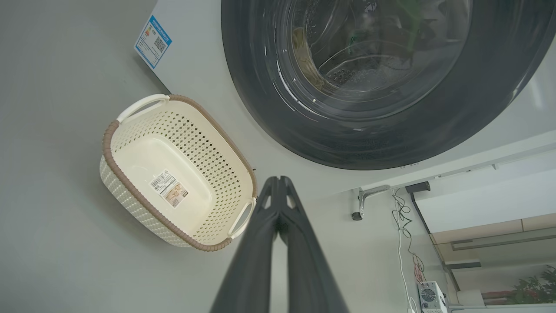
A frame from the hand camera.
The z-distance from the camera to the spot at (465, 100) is 33.1 cm.
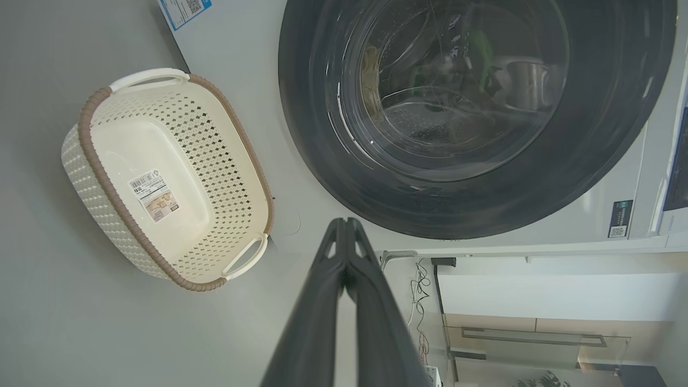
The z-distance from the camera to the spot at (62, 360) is 31.7 cm.
